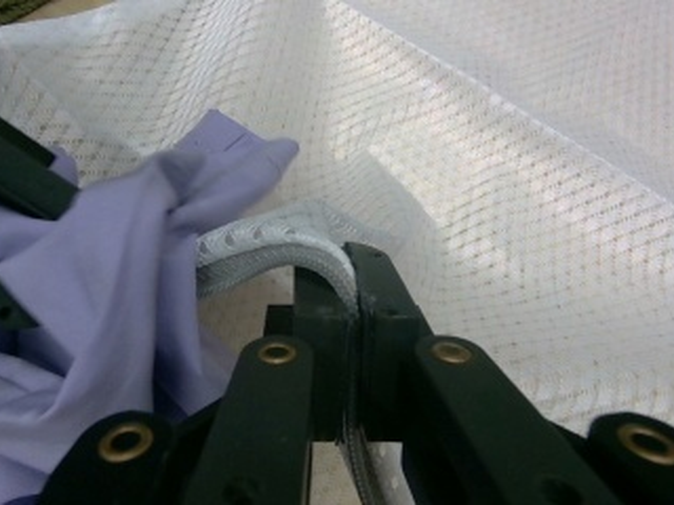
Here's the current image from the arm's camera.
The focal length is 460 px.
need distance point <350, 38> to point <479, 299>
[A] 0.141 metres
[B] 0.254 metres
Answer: [A]
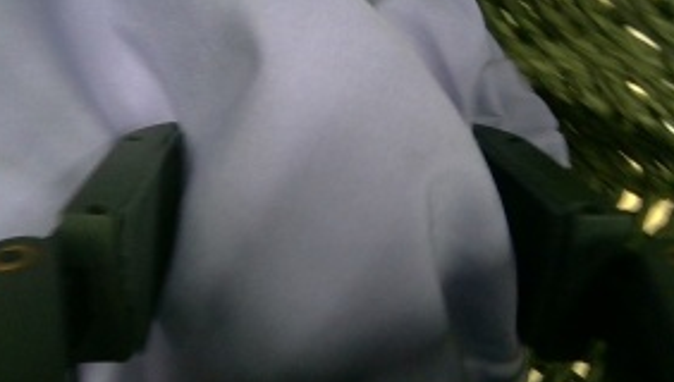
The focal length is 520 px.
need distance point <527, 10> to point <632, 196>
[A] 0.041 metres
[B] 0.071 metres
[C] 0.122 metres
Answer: [B]
